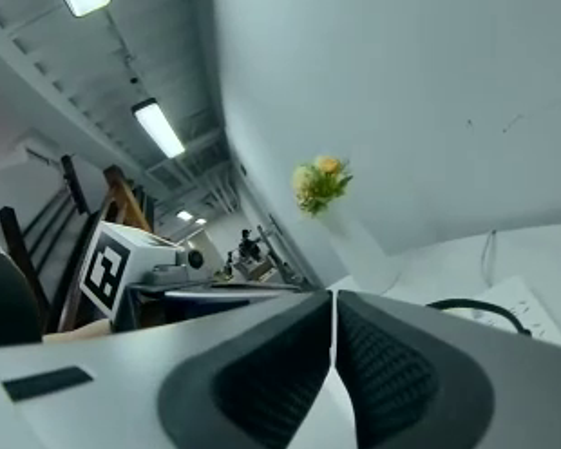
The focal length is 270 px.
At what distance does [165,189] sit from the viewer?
4.345 metres

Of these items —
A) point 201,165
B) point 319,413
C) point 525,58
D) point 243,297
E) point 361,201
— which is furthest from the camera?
point 201,165

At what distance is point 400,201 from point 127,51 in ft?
6.924

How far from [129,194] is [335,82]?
2700 millimetres

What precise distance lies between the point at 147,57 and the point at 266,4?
157.8cm

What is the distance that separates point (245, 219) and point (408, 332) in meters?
4.693

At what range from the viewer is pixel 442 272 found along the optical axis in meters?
0.496

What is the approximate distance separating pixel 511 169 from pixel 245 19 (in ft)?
3.733

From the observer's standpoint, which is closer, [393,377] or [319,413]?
[393,377]

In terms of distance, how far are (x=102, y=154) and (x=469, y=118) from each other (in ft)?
9.604

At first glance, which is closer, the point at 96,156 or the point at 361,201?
the point at 361,201

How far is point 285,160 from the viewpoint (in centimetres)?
158.0

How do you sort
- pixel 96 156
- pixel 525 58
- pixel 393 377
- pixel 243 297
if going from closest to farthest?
pixel 393 377
pixel 243 297
pixel 525 58
pixel 96 156

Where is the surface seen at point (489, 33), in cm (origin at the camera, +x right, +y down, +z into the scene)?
(29.5, -26.2, 25.4)

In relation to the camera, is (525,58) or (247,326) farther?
(525,58)

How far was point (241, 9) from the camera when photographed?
0.938m

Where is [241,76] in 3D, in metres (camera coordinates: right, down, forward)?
(-0.251, -0.837, 1.439)

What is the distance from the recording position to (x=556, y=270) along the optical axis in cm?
26.2

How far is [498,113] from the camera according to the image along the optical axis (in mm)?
324

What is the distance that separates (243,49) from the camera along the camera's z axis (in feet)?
3.871

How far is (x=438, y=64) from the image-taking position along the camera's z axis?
14.45 inches

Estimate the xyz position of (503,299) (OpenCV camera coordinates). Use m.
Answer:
(0.266, 0.108, 0.274)

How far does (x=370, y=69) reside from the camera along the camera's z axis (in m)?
0.529
